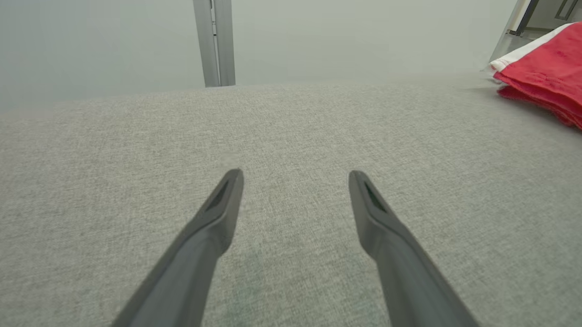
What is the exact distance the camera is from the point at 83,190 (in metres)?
0.157

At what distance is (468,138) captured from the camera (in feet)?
0.784

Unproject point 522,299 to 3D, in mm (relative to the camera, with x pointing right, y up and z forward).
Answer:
(117, -69, 124)

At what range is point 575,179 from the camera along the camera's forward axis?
8.07 inches

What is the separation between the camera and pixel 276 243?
13.6 centimetres

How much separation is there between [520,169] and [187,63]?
0.616 metres

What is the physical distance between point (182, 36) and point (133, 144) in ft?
1.475

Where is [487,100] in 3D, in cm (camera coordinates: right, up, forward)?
(26.0, 8.4, 33.3)

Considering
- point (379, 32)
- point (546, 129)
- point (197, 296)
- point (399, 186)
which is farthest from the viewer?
point (379, 32)

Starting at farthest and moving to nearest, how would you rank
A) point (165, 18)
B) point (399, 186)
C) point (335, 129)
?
point (165, 18), point (335, 129), point (399, 186)

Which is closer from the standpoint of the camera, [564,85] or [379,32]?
[564,85]

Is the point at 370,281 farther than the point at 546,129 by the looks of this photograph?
No

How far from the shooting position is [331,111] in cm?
26.4

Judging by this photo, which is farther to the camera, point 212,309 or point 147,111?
point 147,111

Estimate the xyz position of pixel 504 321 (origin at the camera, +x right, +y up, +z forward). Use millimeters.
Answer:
(101, -75, 115)

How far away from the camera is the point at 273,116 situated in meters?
0.247

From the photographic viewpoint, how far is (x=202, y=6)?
0.528 metres

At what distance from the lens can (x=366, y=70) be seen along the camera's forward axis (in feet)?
2.537

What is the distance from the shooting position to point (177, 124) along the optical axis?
226 millimetres

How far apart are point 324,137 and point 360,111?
0.071 metres

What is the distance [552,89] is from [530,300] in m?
0.289

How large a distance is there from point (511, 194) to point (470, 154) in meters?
0.047

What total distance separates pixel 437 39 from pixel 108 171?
37.42 inches
